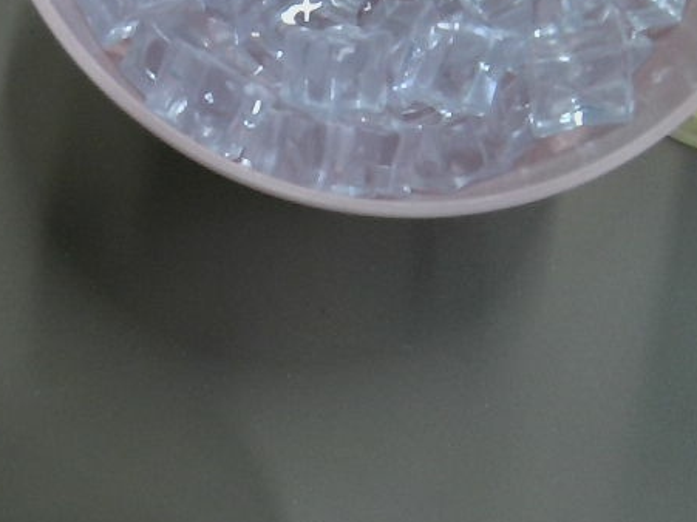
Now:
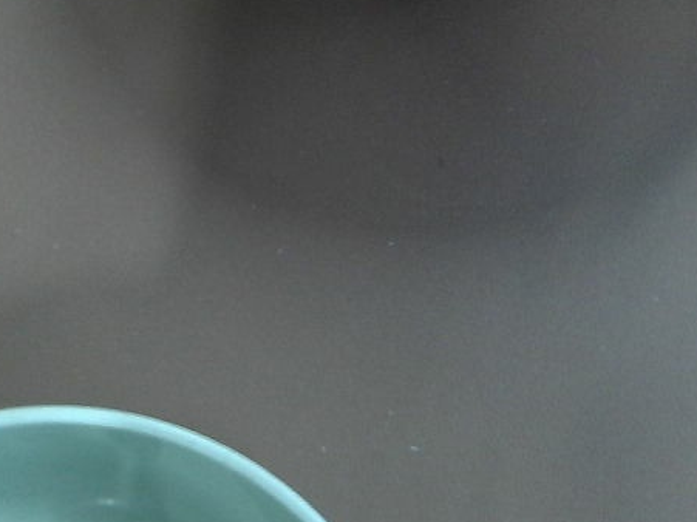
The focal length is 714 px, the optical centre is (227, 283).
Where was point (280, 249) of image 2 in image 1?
[207, 384]
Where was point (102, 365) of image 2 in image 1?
[77, 481]
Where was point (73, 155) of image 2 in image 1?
[46, 322]
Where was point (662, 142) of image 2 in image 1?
[487, 287]
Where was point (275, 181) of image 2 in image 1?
[201, 333]
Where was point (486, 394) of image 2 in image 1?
[364, 484]
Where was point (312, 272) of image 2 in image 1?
[232, 400]
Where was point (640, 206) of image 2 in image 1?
[473, 336]
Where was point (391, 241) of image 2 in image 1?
[290, 374]
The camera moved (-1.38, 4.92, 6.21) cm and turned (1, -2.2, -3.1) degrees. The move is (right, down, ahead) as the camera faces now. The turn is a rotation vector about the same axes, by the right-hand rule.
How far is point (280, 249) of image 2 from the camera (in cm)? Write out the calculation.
Same point in image 1: (207, 384)
Lens distortion: small
With the camera's turn undone = (207, 384) rotated by (-1, 2.2, 3.1) degrees = (229, 396)
Parallax in y = 396 − 249 = 147 px
Pixels from centre = 396 − 283 = 113 px
Depth = (focal length × move down − pixels from centre × move ahead) / parallax = (714 × 4.92 − 113 × 6.21) / 147 = (3512.88 − 701.73) / 147 = 2811.15 / 147 = 19.1 cm
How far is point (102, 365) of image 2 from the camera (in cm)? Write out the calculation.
Same point in image 1: (77, 481)
Lens distortion: small
With the camera's turn undone = (77, 481) rotated by (-1, 2.2, 3.1) degrees = (94, 485)
Parallax in y = 485 − 365 = 120 px
Pixels from centre = 485 − 283 = 202 px
Depth = (focal length × move down − pixels from centre × move ahead) / parallax = (714 × 4.92 − 202 × 6.21) / 120 = (3512.88 − 1254.42) / 120 = 2258.46 / 120 = 18.8 cm
